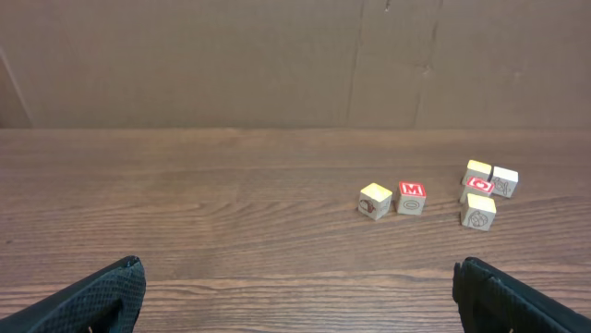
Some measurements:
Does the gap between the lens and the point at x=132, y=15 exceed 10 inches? Yes
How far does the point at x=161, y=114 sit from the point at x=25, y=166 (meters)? Roughly 0.23 meters in a straight line.
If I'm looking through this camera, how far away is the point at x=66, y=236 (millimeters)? Estimated at 337 millimeters.
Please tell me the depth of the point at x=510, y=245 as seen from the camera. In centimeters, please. 35 centimeters from the camera.
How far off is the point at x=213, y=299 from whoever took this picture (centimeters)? About 27 centimeters from the camera.
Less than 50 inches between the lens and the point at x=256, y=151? Yes
